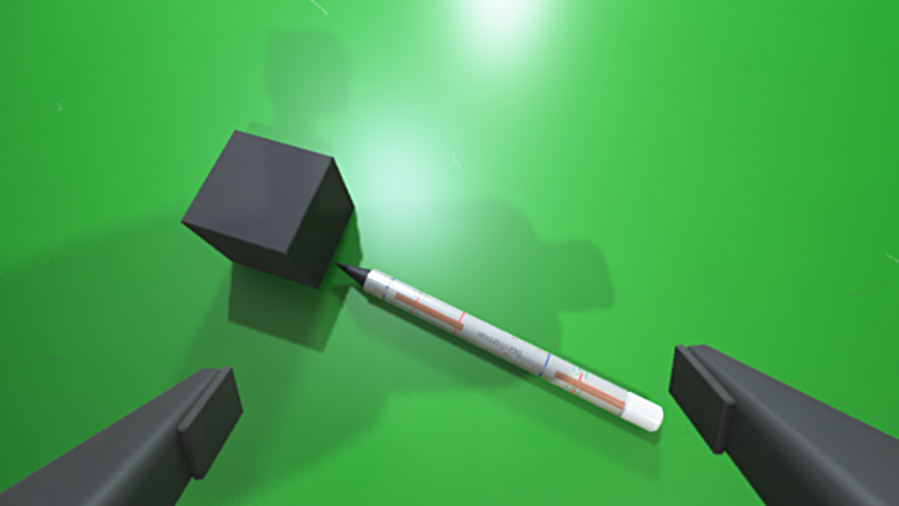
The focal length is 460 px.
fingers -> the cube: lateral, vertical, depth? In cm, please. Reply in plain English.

Looks like 5.8 cm to the left, 2.8 cm up and 5.3 cm forward.

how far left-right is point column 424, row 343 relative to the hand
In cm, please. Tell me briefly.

Probably 0.9 cm to the left.

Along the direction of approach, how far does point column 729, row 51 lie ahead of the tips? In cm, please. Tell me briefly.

14.6 cm ahead.

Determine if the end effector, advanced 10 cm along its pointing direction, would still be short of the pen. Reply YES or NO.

NO

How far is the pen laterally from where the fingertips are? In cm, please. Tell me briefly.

Estimate: 2.1 cm to the right.

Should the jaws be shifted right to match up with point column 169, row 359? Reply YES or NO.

NO

